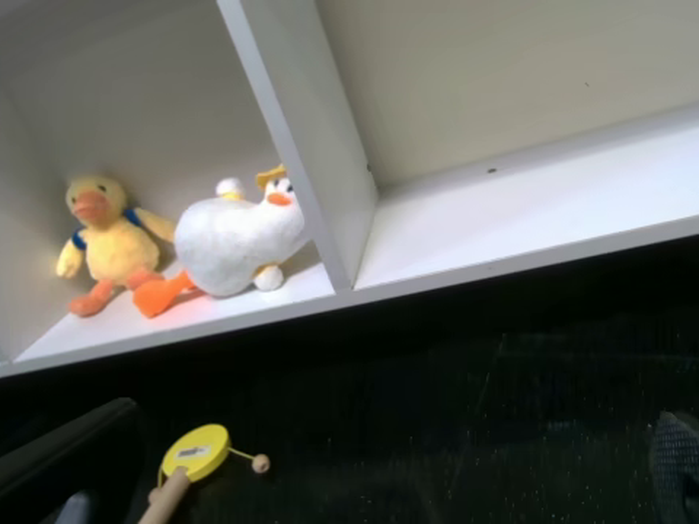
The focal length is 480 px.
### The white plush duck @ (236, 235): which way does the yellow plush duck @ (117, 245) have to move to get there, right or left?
Right.

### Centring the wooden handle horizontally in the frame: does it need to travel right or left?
Right.

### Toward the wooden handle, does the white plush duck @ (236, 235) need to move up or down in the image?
Down.

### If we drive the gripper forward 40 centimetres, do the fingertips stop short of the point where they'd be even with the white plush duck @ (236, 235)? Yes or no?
No.

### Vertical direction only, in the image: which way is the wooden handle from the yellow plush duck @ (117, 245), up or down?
Down.

